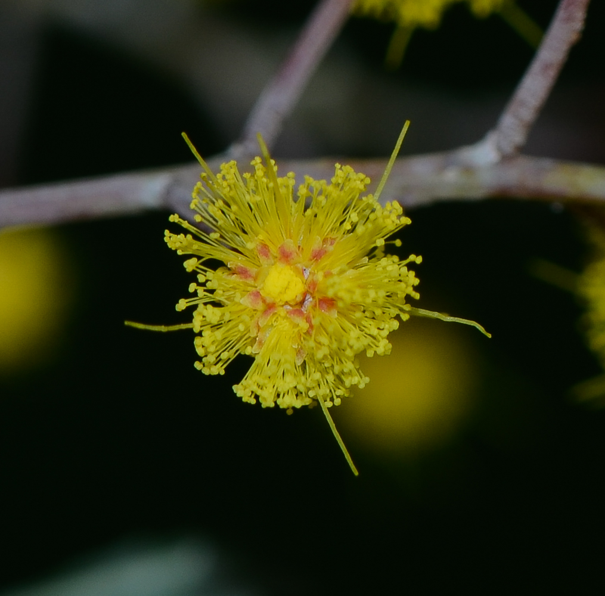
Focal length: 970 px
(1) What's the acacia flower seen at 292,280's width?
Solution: 1.0 cm
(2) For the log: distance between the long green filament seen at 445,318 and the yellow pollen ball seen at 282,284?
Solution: 0.5 cm
